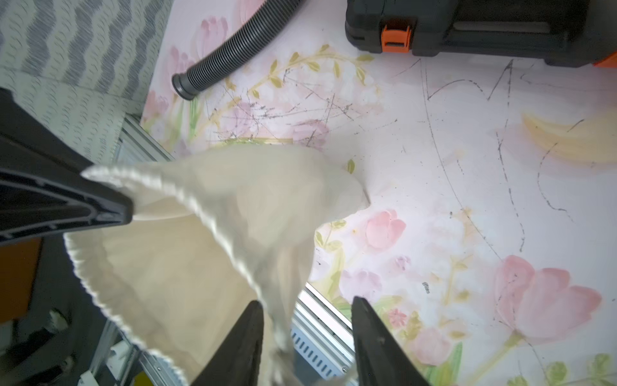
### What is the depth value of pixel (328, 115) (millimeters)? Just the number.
380

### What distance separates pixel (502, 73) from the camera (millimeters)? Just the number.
285

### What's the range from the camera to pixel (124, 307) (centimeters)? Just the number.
13.9

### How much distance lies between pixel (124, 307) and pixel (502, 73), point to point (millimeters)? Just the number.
457

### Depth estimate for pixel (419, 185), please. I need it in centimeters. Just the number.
33.3

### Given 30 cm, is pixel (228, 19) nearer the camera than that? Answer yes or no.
No.

